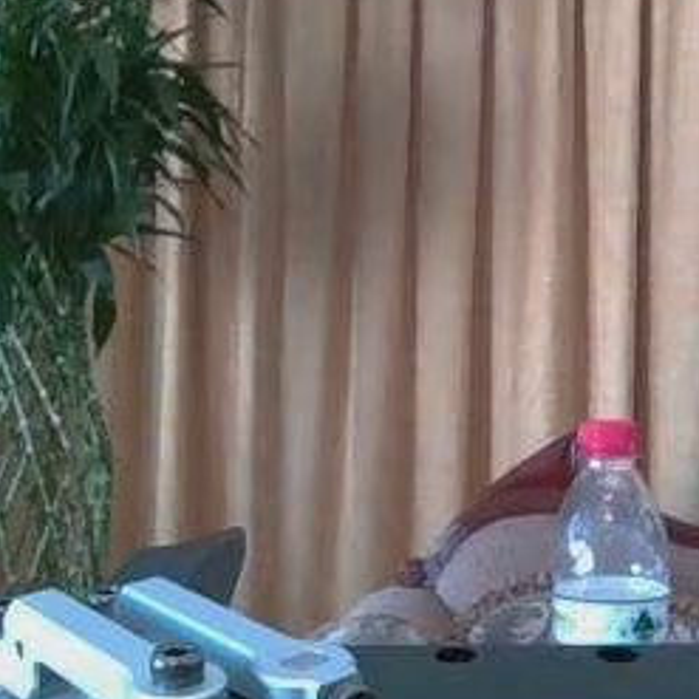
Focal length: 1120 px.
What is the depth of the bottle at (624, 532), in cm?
59.7
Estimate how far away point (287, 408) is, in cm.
264.8
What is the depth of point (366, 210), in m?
2.631
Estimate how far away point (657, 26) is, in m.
2.525
